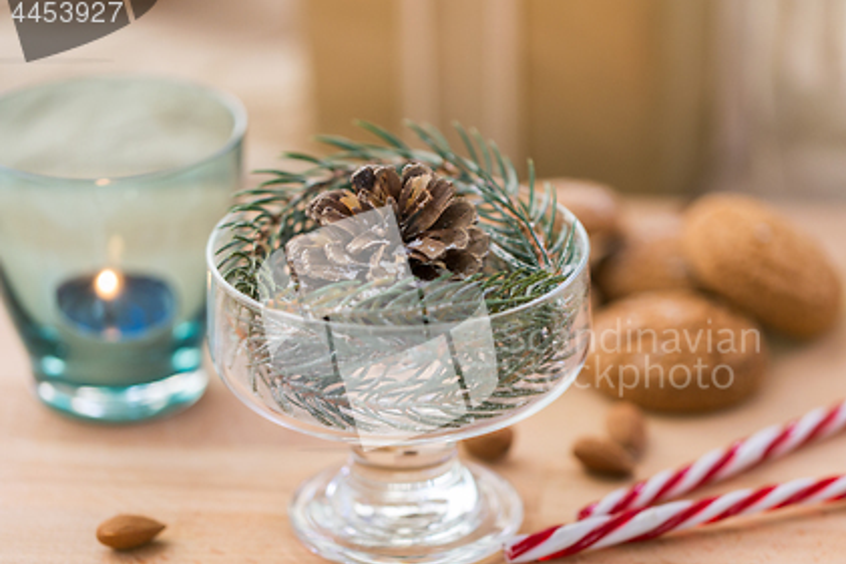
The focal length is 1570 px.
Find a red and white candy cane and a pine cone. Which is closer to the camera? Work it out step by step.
Red and white candy cane: at (804, 436), depth ≈ 47.1 cm
Pine cone: at (380, 251), depth ≈ 38.8 cm
Comparison: 38.8 < 47.1
Closer to the camera: pine cone
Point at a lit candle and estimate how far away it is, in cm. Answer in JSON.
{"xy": [115, 306], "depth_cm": 47.9}
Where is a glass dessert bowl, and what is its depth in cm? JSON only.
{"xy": [400, 396], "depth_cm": 38.2}
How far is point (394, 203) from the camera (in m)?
0.393
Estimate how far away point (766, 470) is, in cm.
46.4
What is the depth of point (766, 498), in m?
0.438
